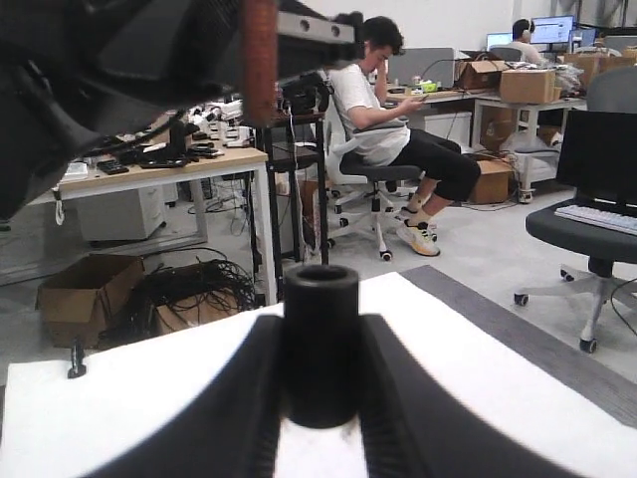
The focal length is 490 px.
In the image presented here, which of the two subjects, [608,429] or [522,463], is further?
[608,429]

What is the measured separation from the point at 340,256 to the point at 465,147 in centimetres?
162.6

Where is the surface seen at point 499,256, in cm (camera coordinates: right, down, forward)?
(100.2, 21.5, 271.9)

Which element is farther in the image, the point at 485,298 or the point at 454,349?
the point at 485,298

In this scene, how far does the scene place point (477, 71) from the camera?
11.872ft

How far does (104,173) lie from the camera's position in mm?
1683

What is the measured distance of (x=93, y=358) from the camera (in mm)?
686

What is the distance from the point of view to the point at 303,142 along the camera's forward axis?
91.36 inches

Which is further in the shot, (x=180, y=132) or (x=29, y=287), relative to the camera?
(x=29, y=287)

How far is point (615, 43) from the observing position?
412.0 cm

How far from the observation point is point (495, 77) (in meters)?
3.632

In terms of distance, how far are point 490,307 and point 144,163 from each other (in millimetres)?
1412

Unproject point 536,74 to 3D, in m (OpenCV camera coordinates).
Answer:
(1.436, -0.946, 3.233)

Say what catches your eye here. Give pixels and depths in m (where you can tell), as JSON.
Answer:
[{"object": "bolt", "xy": [260, 51]}, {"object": "black sleeve", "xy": [320, 300], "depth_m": 0.106}]

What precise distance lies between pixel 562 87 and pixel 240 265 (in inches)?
97.61

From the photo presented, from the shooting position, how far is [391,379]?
0.284 feet

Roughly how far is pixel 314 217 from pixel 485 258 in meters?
0.980

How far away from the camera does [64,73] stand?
16.6 cm
